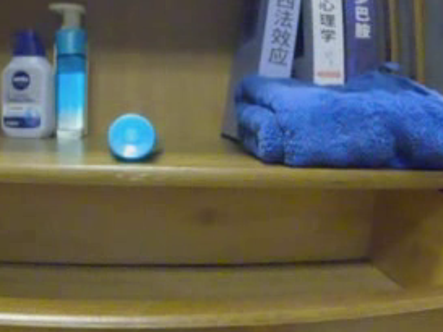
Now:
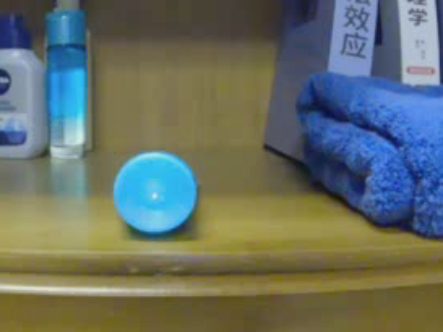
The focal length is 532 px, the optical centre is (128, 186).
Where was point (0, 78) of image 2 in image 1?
[21, 78]
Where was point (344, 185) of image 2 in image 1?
[252, 144]
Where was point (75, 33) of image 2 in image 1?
[77, 45]
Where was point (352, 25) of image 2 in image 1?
[278, 42]
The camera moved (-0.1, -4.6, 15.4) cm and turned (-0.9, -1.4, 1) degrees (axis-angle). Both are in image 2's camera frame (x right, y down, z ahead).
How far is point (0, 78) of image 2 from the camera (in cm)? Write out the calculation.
In image 1: (21, 78)
Lens distortion: too large to triangulate
Depth by eye: about 43.5 cm
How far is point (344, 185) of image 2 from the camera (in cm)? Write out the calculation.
In image 1: (252, 144)
Lens distortion: too large to triangulate
Depth by eye: about 24.6 cm
